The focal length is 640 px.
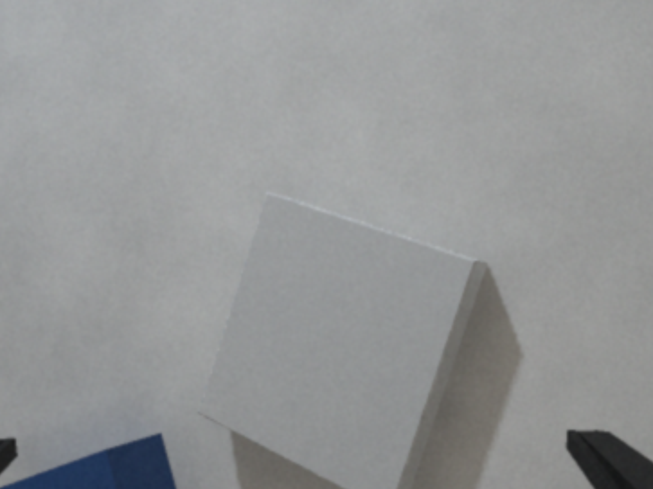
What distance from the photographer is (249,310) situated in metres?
0.25

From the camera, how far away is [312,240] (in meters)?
0.24

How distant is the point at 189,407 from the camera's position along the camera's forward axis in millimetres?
278

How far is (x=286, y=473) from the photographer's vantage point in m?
0.26

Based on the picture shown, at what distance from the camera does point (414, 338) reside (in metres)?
0.22

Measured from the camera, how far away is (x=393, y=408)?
21.9 cm
